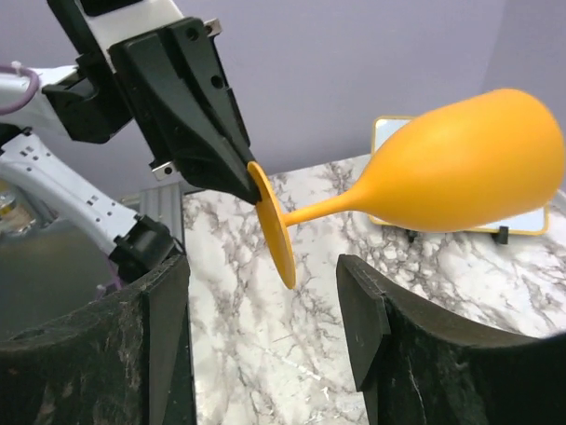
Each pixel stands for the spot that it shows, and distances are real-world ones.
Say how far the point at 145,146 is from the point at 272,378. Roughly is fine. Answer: 532 mm
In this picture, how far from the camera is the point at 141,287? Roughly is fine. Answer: 104 mm
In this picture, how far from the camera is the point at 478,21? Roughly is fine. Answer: 760 mm
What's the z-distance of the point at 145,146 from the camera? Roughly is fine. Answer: 771 mm
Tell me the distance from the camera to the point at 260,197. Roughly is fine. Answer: 217 mm
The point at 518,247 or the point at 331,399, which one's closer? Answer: the point at 331,399
